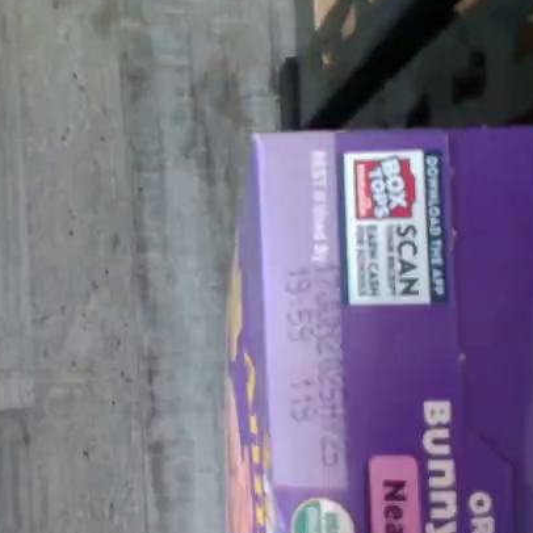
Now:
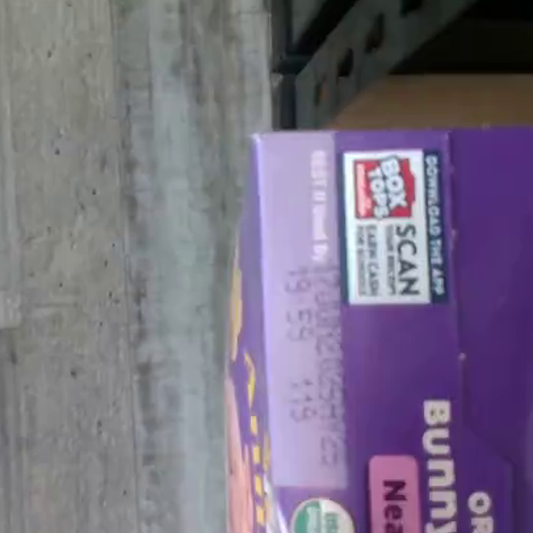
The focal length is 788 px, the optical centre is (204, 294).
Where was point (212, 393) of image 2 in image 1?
[224, 471]
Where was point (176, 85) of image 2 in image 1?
[187, 167]
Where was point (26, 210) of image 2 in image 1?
[40, 291]
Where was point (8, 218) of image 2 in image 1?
[22, 299]
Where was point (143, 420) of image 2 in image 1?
[155, 502]
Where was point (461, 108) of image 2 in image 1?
hidden
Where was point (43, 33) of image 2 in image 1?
[58, 118]
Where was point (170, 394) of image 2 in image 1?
[182, 473]
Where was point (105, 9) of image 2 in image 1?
[118, 94]
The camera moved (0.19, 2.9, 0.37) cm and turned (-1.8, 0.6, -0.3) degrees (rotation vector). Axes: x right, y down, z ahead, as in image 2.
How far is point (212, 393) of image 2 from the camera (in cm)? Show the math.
Same point in image 1: (224, 471)
Lens distortion: small
Without the rotation = (224, 471) rotated by (1.8, -0.6, 0.3) degrees = (215, 445)
Disparity in y = 445 - 393 = 52 px
Pixels from centre = 445 - 294 = 151 px
Depth = (focal length * move down - pixels from centre * move ahead) / disparity = (788 * 2.9 - 151 * 0.37) / 52 = (2285.2 - 55.87) / 52 = 2229.33 / 52 = 42.9 cm
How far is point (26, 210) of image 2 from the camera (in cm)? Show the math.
Same point in image 1: (40, 291)
Lens distortion: small
Without the rotation = (40, 291) rotated by (1.8, -0.6, 0.3) degrees = (31, 265)
Disparity in y = 265 - 210 = 55 px
Pixels from centre = 265 - 294 = -29 px
Depth = (focal length * move down - pixels from centre * move ahead) / disparity = (788 * 2.9 - (-29) * 0.37) / 55 = (2285.2 - (-10.73)) / 55 = 2295.93 / 55 = 41.7 cm
